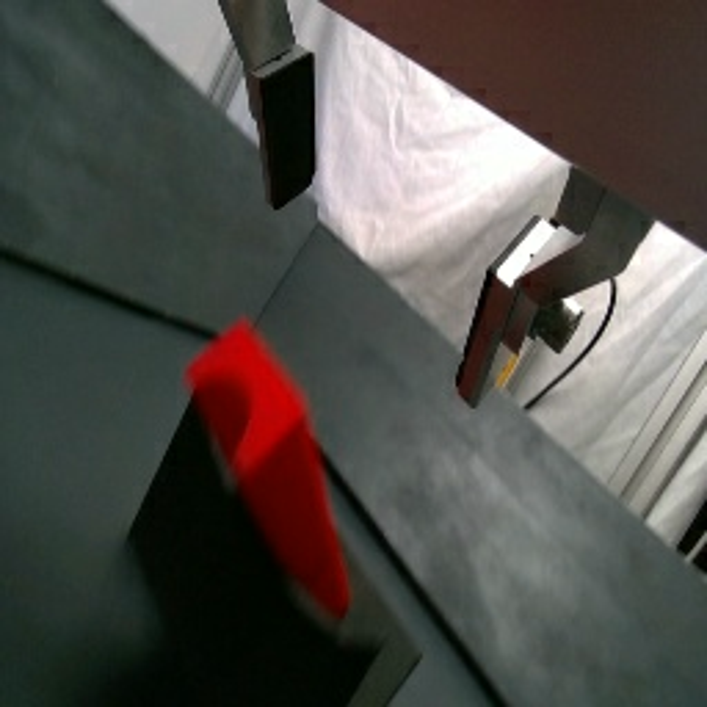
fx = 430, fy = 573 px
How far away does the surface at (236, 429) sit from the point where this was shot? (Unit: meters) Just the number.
0.146
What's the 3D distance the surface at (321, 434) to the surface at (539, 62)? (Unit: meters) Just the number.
0.391
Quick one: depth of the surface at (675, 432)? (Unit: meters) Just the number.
0.453
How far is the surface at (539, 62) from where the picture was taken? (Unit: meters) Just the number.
0.063
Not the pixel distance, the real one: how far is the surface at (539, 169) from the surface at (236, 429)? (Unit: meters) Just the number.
0.560
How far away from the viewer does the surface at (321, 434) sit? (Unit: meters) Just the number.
0.440
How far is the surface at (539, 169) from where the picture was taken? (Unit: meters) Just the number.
0.575
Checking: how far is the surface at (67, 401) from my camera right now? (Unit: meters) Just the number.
0.252
